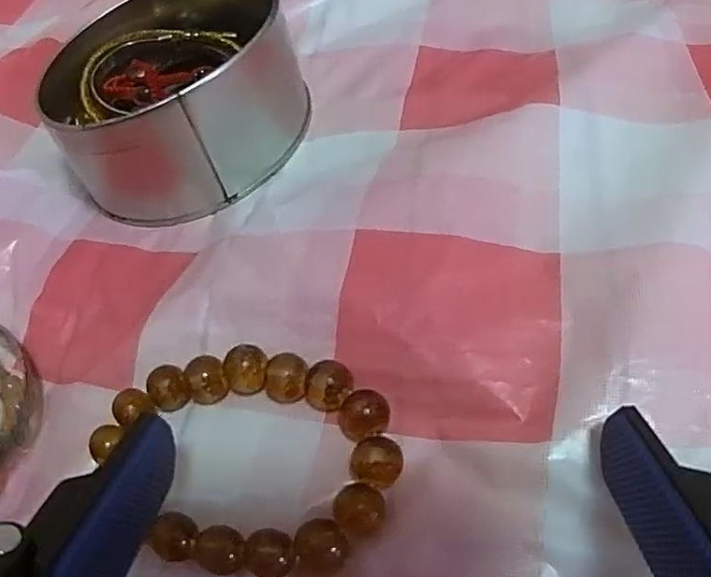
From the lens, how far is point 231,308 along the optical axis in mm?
154

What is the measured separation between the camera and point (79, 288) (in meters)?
0.180

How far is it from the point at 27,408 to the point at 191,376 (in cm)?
5.8

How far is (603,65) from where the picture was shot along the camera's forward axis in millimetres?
184

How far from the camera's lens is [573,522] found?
4.29 inches

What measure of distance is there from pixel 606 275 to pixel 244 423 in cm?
9.8

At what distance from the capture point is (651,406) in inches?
4.62

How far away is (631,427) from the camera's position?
101 mm

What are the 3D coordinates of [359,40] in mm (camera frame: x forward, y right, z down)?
(232, 1, -106)

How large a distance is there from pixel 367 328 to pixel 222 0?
15.8 centimetres

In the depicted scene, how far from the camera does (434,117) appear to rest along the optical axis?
0.194 meters

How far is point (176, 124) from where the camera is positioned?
0.165m

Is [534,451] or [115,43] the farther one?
[115,43]

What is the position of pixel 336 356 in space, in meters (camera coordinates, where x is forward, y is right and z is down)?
(0.141, -0.005, 0.017)

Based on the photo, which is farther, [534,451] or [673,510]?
[534,451]

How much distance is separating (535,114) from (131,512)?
0.520ft

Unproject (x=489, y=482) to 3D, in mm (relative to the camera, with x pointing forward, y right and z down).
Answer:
(118, 29, 42)

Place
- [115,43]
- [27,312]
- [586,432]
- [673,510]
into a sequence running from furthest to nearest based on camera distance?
[115,43], [27,312], [586,432], [673,510]

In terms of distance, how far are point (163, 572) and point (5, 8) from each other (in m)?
0.382

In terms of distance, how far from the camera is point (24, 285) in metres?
0.179

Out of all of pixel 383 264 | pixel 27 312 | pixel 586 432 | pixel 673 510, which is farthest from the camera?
pixel 27 312

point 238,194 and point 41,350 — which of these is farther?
point 238,194

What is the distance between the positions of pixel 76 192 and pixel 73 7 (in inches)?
7.20
